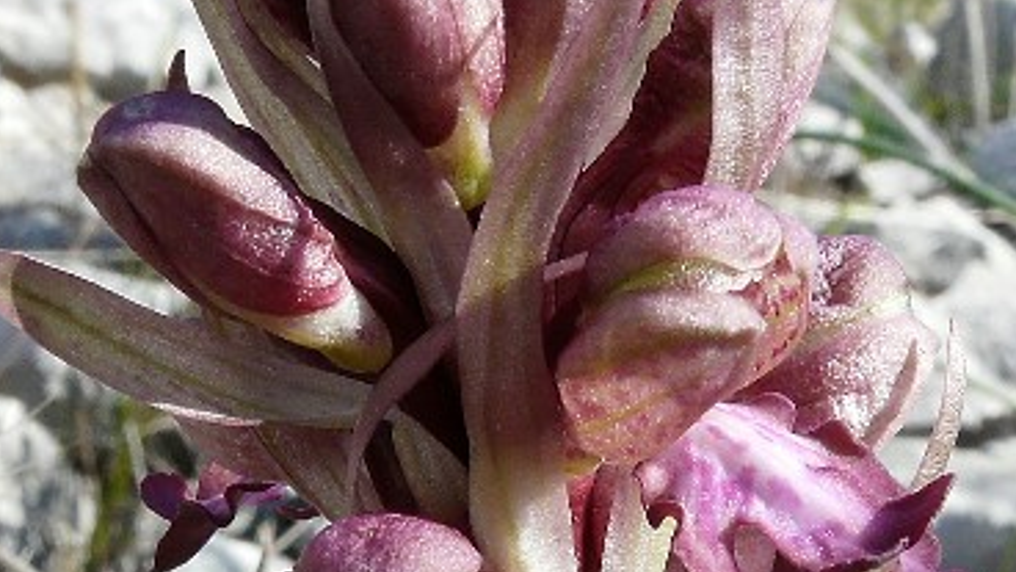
[request] From the image, estimate how long the unopened bud at (227,225) really is.
[reply] 1.6cm.
[request] i need the depth for the unopened bud at (227,225)
Options: 55.5cm | 22.5cm | 14.4cm | 35.4cm
[reply] 14.4cm
